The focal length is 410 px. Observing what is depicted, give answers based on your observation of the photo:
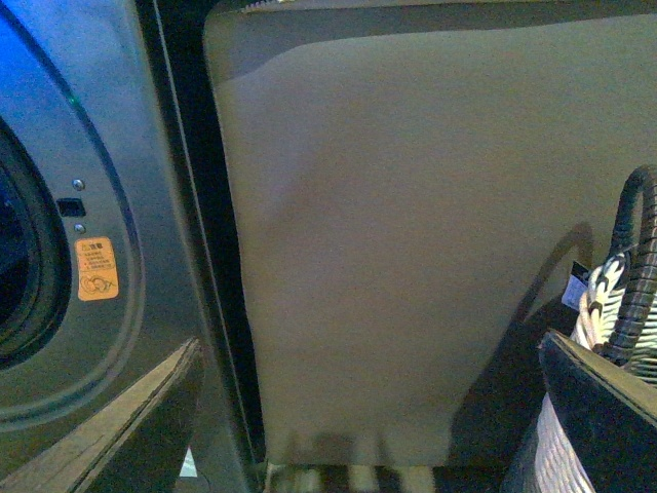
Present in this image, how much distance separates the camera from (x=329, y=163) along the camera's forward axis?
1.013 feet

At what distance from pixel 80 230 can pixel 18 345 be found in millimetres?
170

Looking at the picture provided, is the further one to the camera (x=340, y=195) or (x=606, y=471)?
(x=340, y=195)

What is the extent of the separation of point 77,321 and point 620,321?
420mm

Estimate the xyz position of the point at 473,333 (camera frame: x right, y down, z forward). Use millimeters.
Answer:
(140, 79, 394)

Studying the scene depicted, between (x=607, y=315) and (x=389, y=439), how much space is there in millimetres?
326

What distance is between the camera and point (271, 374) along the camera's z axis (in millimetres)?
442

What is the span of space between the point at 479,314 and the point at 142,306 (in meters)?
0.308

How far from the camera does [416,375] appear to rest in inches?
16.83

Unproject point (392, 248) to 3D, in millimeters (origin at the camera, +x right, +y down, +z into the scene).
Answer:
(54, -3, 346)

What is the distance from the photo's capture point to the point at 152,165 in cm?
29.5

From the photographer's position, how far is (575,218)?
0.326 meters

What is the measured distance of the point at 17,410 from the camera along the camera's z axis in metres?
0.439

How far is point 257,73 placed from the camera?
27.9cm

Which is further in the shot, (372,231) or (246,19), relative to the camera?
(372,231)

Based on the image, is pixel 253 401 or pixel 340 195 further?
pixel 253 401

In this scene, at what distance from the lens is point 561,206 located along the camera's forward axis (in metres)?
0.322
